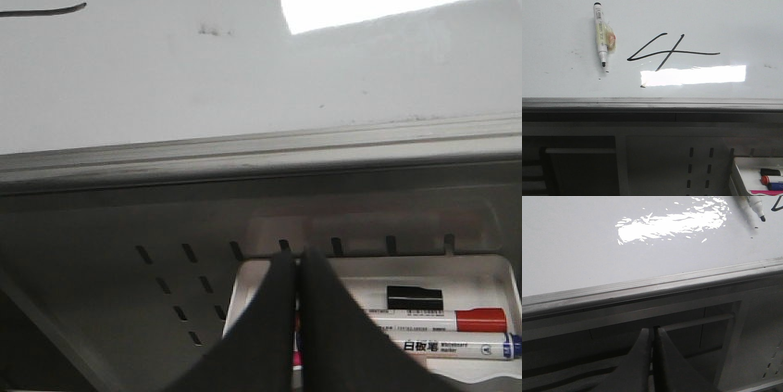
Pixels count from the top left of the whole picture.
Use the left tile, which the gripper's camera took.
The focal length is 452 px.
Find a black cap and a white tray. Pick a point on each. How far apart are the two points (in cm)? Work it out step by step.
Black cap: pixel (413, 299), depth: about 32.1 cm
White tray: pixel (371, 266), depth: about 34.4 cm
Difference across the image: about 3.1 cm
Depth difference = 34.4 - 32.1 = 2.3 cm
Total distance = sqrt(difference across the image^2 + depth difference^2) = sqrt(3.1^2 + 2.3^2) = 3.9 cm
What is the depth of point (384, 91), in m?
0.222
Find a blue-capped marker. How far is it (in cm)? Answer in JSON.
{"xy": [463, 347], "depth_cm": 29.2}
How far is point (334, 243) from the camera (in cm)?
34.2
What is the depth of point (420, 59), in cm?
22.0
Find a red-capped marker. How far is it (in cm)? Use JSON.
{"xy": [463, 319], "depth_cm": 30.4}
